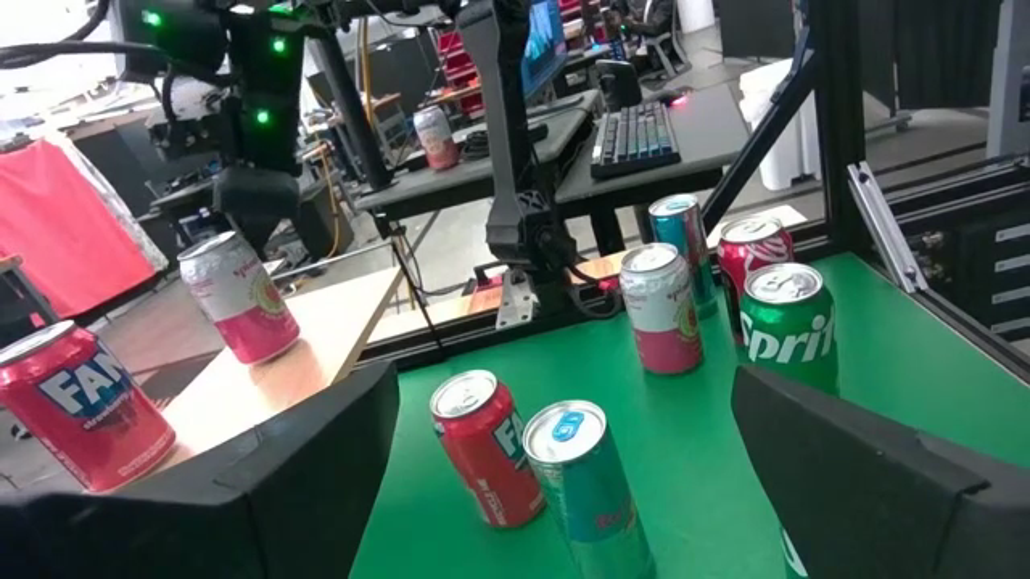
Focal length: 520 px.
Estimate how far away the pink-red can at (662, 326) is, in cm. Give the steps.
Actual size ≈ 12.9 cm
Endpoints: (648, 245), (671, 372)
Size in pixels = sqrt((671 - 648)^2 + (372 - 245)^2) = 129 px
Distance from the camera = focal length * actual size / size in pixels = 520 * 12.9 / 129 = 52.0 cm
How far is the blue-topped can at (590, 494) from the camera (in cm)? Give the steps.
Actual size ≈ 4.9 cm
Endpoints: (551, 507), (627, 482)
Size in pixels = sqrt((627 - 551)^2 + (507 - 482)^2) = 80 px
Distance from the camera = focal length * actual size / size in pixels = 520 * 4.9 / 80 = 31.9 cm
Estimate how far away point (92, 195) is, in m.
4.745
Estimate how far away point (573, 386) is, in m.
0.569
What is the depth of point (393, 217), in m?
1.141
